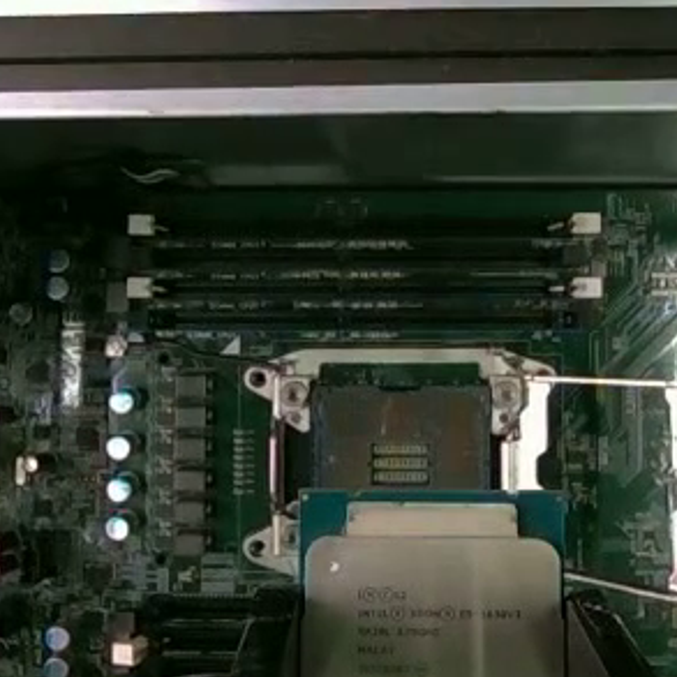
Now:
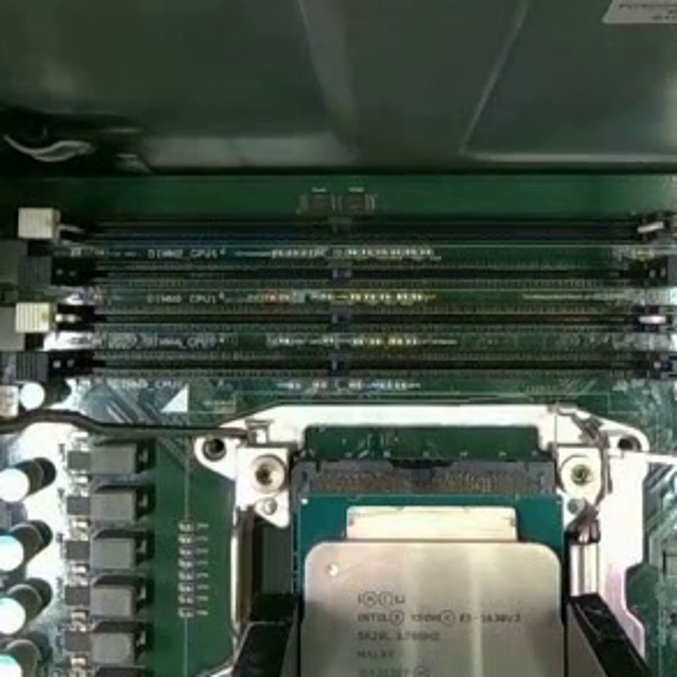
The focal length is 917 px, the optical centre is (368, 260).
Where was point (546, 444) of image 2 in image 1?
[484, 375]
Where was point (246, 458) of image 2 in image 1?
[279, 384]
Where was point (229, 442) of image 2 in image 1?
[268, 374]
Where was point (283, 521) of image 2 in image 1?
[305, 428]
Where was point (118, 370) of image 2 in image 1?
[192, 325]
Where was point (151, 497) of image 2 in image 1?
[214, 412]
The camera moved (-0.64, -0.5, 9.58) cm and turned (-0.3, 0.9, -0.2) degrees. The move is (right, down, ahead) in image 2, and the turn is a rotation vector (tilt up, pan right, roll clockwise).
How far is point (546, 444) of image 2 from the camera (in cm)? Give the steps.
Match in image 1: (484, 375)
Lens distortion: small
Without the rotation = (484, 375) rotated by (0.3, -0.9, 0.2) degrees = (469, 370)
Disparity in x = 469 − 546 = -77 px
Pixels from centre = 469 − 368 = 101 px
Depth = (focal length × move right − pixels from centre × move ahead) / disparity = (917 × (-0.64) − 101 × 9.58) / (-77) = (-586.88 − 967.58) / (-77) = -1554.46 / (-77) = 20.2 cm
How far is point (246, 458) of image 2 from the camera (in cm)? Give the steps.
Match in image 1: (279, 384)
Lens distortion: small
Without the rotation = (279, 384) rotated by (0.3, -0.9, 0.2) degrees = (264, 379)
Disparity in y = 379 − 458 = -79 px
Pixels from centre = 379 − 260 = 119 px
Depth = (focal length × move down − pixels from centre × move ahead) / disparity = (917 × (-0.5) − 119 × 9.58) / (-79) = (-458.5 − 1140.02) / (-79) = -1598.52 / (-79) = 20.2 cm
